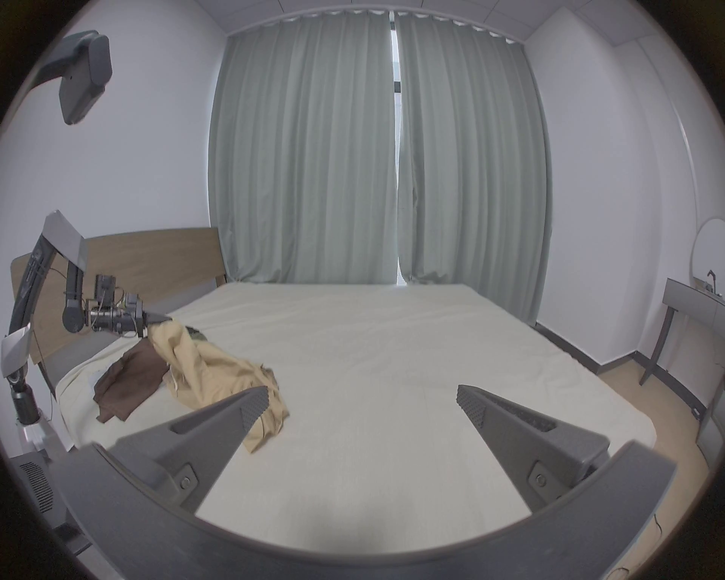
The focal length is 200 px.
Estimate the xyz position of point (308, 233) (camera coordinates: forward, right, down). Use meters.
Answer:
(1.398, -0.399, -0.424)

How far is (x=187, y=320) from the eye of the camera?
30.35 inches

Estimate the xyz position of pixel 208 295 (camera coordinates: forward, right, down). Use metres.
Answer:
(1.168, -1.085, 0.034)

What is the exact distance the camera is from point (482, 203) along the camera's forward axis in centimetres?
126.9

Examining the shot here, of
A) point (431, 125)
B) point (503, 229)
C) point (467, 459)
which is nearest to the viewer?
point (467, 459)

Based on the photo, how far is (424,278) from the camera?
1.453m

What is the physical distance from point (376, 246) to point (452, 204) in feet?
2.109

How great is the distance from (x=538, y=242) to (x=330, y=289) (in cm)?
175.1

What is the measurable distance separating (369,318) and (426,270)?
767 mm

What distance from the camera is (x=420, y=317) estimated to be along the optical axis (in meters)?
0.893

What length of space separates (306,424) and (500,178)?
1823mm

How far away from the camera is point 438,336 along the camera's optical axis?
2.358 ft

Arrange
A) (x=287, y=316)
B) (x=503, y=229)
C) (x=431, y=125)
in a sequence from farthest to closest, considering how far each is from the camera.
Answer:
(x=503, y=229), (x=431, y=125), (x=287, y=316)

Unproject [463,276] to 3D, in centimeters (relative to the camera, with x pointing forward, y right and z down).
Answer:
(147.0, 81.9, -11.3)

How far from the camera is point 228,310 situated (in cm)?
92.9

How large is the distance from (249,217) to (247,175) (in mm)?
336

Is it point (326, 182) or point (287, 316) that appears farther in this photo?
point (326, 182)

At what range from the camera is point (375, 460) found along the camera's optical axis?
11.18 inches

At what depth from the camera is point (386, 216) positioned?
4.392ft

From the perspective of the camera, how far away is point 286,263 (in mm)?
1472

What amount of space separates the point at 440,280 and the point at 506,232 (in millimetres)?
687

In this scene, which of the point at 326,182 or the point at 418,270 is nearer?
the point at 326,182

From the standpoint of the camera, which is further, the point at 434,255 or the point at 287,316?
the point at 434,255
